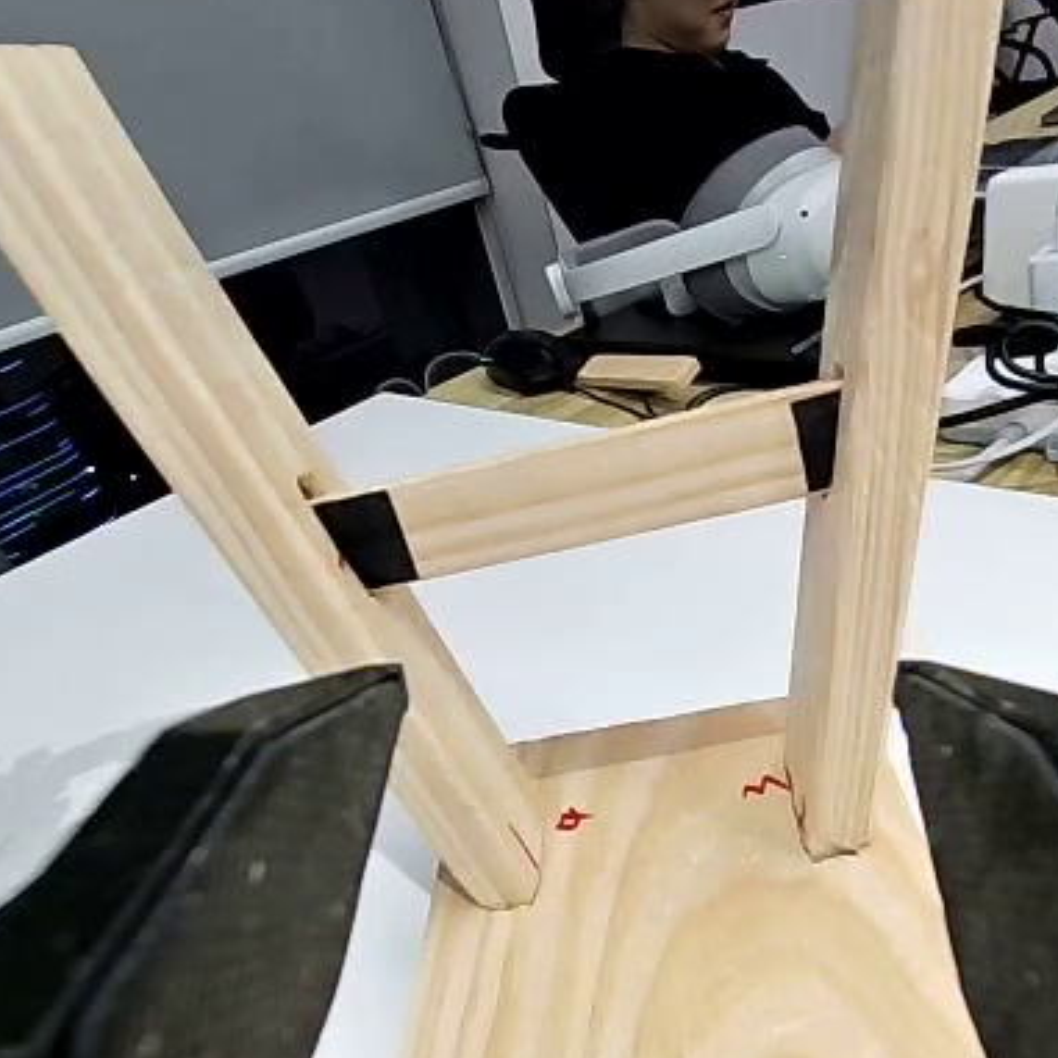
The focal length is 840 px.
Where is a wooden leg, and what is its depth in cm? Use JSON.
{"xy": [15, 118], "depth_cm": 12.7}
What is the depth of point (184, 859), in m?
0.06
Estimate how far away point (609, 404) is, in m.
0.61
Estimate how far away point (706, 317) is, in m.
0.66
